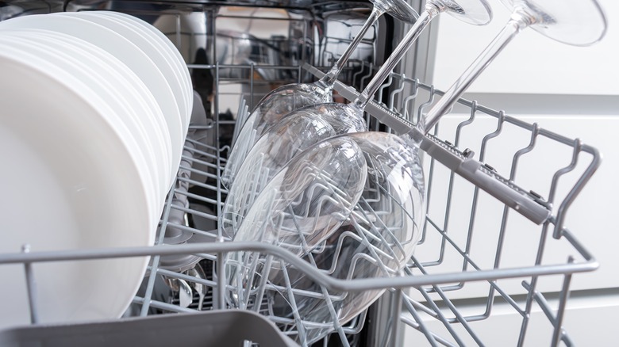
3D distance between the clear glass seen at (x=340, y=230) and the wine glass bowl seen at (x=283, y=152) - 6.6 cm
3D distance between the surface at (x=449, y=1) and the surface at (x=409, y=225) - 12.6 cm
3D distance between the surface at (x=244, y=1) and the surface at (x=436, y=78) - 15.7 cm
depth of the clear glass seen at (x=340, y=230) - 39.8 cm
